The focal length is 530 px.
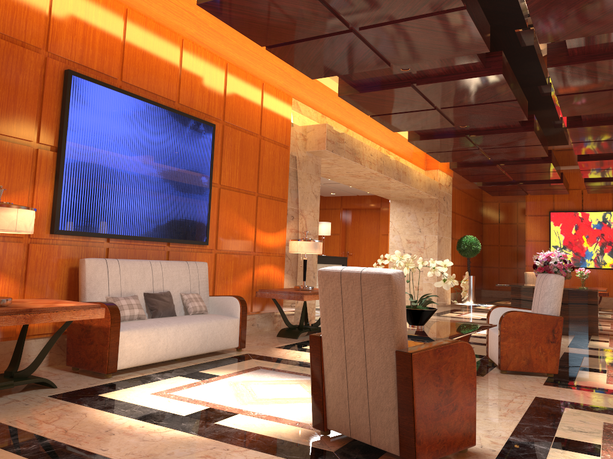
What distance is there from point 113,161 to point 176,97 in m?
1.23

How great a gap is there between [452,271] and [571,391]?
1164 centimetres

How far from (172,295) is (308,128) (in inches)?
159

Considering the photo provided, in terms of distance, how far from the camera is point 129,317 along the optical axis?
4.64 meters

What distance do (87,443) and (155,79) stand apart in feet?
12.7

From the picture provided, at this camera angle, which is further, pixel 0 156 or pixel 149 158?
pixel 149 158

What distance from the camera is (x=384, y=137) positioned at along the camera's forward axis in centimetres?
1133

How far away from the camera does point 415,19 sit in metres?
4.96

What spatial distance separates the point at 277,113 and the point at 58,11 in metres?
3.50

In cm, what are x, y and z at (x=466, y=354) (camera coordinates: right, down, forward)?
(84, 77, 280)

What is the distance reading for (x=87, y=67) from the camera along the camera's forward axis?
16.1ft

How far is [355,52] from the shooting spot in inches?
228

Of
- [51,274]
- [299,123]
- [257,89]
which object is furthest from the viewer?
[299,123]

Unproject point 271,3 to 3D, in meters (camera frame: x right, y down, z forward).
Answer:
(-0.32, -1.84, 4.77)

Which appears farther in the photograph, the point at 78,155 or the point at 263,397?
the point at 78,155

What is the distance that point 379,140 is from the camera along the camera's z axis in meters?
11.1

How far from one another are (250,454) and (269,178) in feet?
16.6

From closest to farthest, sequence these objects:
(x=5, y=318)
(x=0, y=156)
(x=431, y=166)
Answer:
1. (x=5, y=318)
2. (x=0, y=156)
3. (x=431, y=166)

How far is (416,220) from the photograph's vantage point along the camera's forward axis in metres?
13.8

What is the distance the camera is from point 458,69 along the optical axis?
640cm

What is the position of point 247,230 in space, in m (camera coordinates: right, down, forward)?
(-0.78, 0.29, 6.99)

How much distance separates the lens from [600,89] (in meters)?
6.62

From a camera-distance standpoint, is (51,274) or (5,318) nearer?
(5,318)
